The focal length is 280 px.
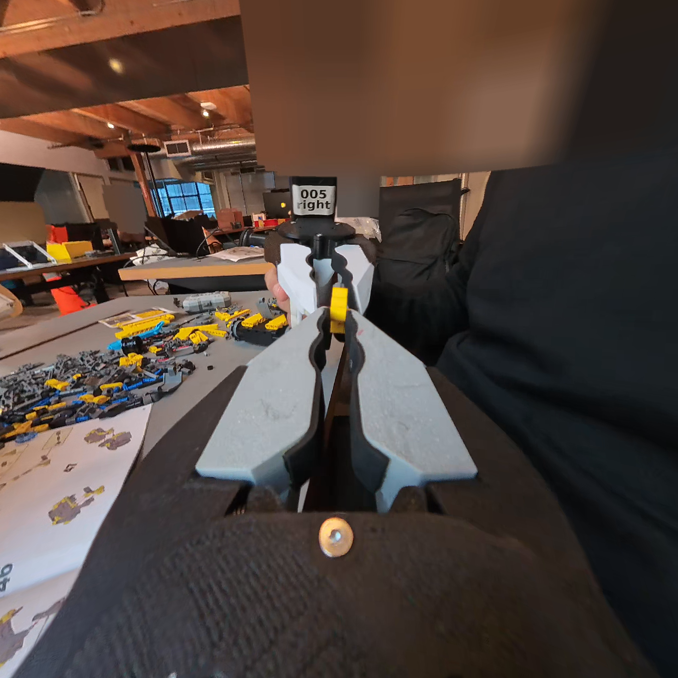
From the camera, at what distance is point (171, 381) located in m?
0.368

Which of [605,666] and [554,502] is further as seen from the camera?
[554,502]

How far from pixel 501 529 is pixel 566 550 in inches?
0.43

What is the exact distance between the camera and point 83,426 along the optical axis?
296 mm

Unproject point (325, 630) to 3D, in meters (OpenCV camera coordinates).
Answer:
(-0.002, 0.041, 0.040)

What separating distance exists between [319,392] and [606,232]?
18.0 centimetres

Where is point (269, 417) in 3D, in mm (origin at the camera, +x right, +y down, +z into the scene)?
(-19, 21, 77)

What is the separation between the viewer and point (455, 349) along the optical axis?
269 millimetres

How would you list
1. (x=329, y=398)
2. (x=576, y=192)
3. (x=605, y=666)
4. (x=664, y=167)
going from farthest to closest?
(x=329, y=398) > (x=576, y=192) > (x=664, y=167) > (x=605, y=666)

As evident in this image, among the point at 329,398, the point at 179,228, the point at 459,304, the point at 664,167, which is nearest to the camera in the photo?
the point at 664,167

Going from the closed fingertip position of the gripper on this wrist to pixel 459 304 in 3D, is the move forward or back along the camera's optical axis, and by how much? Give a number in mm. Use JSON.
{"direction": "forward", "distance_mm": 260}

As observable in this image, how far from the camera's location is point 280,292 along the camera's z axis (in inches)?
10.02

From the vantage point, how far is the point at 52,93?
12.572 feet

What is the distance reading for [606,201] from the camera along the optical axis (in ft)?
0.513

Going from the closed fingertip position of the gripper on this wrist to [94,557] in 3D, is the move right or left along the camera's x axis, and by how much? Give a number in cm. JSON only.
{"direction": "left", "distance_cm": 4.3}

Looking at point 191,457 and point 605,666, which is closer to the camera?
point 605,666

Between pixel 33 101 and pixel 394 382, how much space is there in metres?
6.588

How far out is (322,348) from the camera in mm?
110

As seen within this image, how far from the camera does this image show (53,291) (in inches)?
113.94

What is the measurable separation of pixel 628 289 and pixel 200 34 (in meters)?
5.023

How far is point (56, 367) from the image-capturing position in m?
0.406

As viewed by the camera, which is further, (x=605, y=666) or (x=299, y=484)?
(x=299, y=484)

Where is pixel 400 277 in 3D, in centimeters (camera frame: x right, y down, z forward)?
(25.4, -25.3, 116.6)

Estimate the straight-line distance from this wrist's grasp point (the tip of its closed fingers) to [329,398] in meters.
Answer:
0.182

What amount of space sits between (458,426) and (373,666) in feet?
0.164

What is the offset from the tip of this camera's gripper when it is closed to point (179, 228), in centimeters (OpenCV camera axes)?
(-64.5, -43.2, 99.6)

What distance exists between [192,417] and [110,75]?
5686mm
